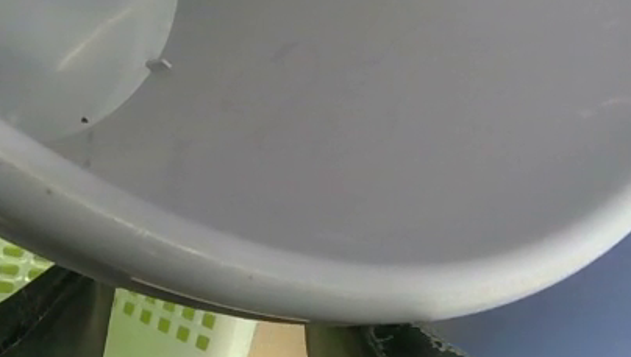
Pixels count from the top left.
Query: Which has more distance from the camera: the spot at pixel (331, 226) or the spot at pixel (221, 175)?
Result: Between the spot at pixel (331, 226) and the spot at pixel (221, 175), the one that lies farther from the camera is the spot at pixel (221, 175).
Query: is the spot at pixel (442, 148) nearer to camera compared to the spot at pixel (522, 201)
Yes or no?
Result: no
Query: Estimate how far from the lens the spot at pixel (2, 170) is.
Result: Seen from the camera, the spot at pixel (2, 170) lies at a depth of 0.071 metres.
